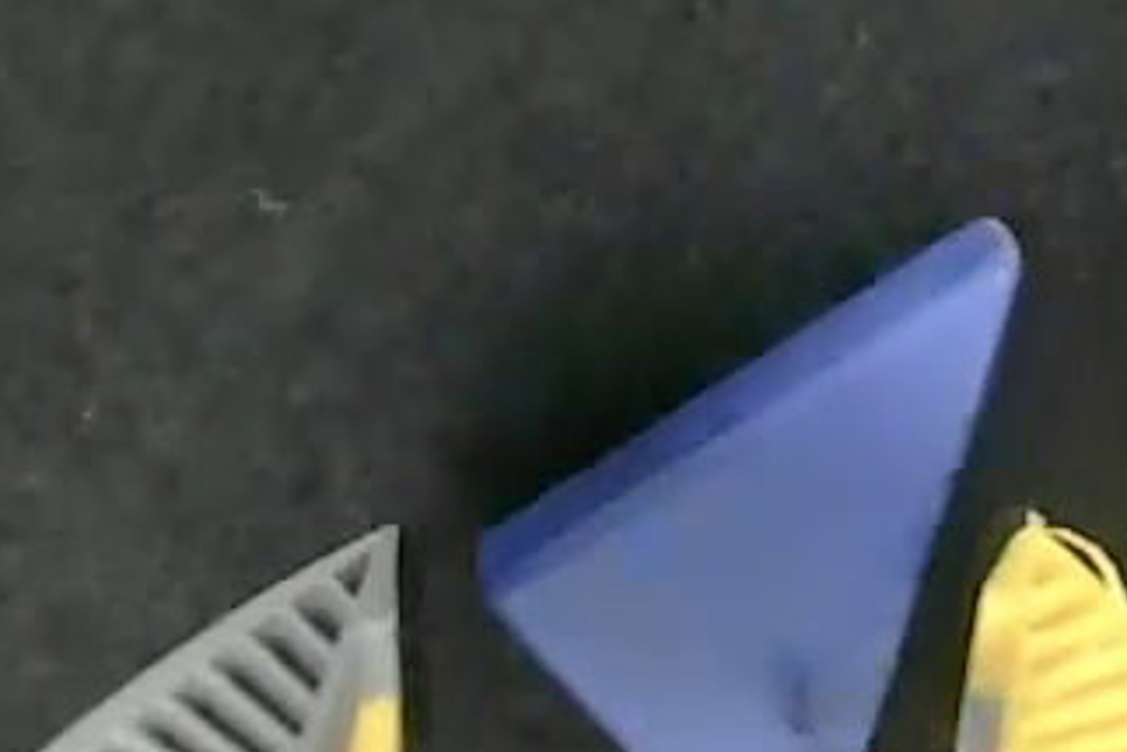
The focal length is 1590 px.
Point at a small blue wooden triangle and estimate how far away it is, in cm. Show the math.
Location: (768, 568)
Edge pixels: (584, 471), (917, 579)
Size in pixels = sqrt((917 - 584)^2 + (579 - 471)^2) = 350 px
Actual size ≈ 2.7 cm
Distance from the camera = focal length * actual size / size in pixels = 1590 * 2.7 / 350 = 12.3 cm
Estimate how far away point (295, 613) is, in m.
0.112
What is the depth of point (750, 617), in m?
0.123
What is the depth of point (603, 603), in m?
0.122
